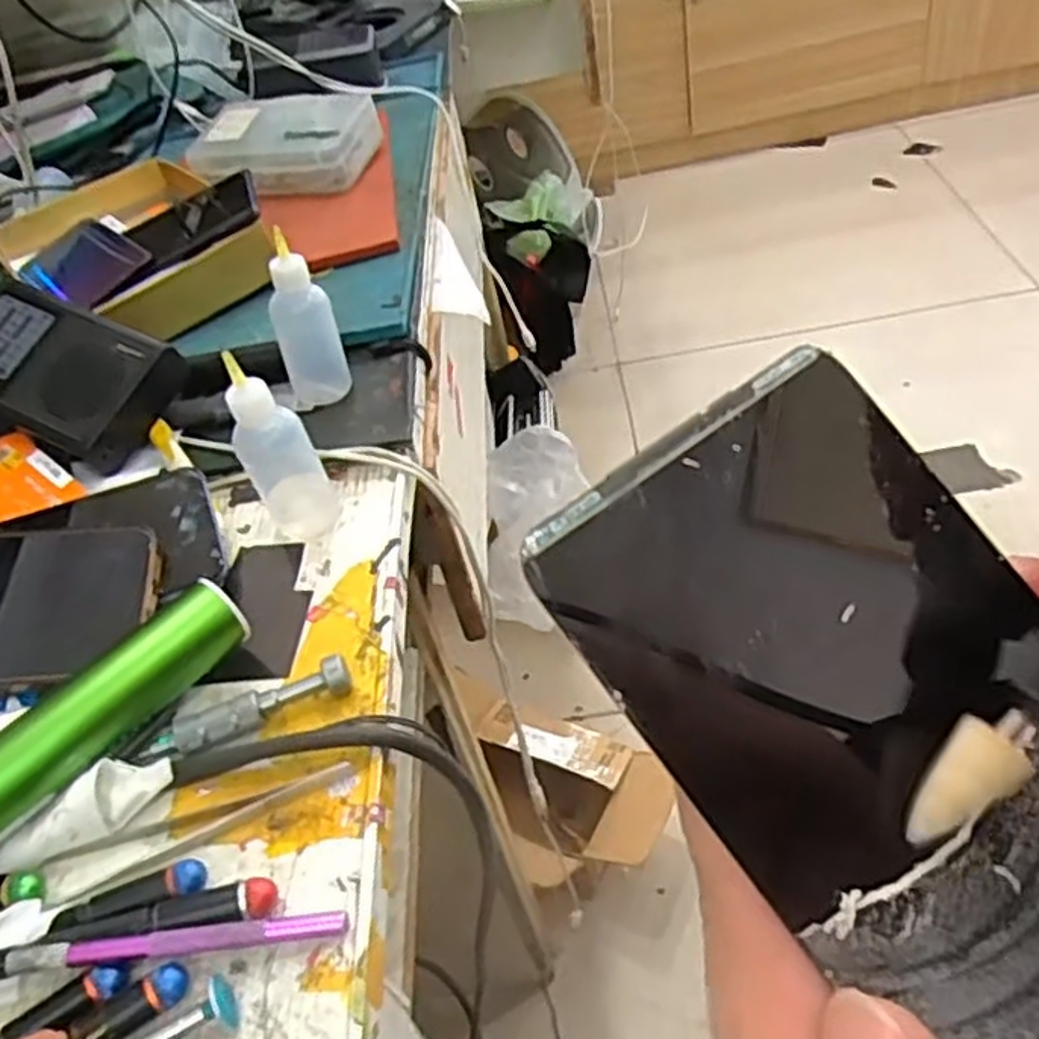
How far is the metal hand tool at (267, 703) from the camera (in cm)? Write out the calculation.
Opposite edges: (170, 744), (349, 670)
Real size across the view ≈ 8.2 cm
Size in the image = √((349 − 170)² + (744 − 670)²) = 194 px
Focal length ≈ 920 px
Distance from the camera = focal length × real size / size in the image = 920 × 8.2 / 194 = 38.9 cm
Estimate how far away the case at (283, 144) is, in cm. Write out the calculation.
Opposite edges: (188, 147), (379, 147)
Real size across the view ≈ 16.3 cm
Size in the image = 379 − 188 = 191 px
Distance from the camera = focal length × real size / size in the image = 920 × 16.3 / 191 = 78.5 cm
